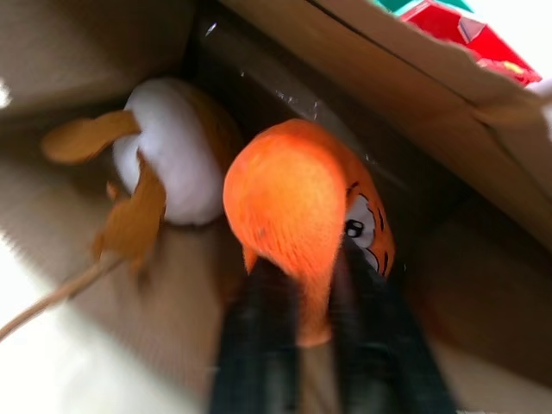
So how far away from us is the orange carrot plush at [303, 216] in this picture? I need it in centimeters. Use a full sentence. The orange carrot plush at [303, 216] is at a depth of 7.3 centimeters.
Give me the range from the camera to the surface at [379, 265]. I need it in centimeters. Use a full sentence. In this image, the depth of the surface at [379, 265] is roughly 11.9 centimeters.
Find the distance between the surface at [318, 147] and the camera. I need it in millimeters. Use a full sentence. The surface at [318, 147] lies at roughly 87 millimeters from the camera.
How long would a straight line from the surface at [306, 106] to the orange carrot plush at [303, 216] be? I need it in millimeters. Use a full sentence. The Euclidean distance from the surface at [306, 106] to the orange carrot plush at [303, 216] measures 106 millimeters.
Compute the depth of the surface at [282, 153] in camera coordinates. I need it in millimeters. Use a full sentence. In this image, the depth of the surface at [282, 153] is roughly 81 millimeters.
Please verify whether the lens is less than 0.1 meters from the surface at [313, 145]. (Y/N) Y.
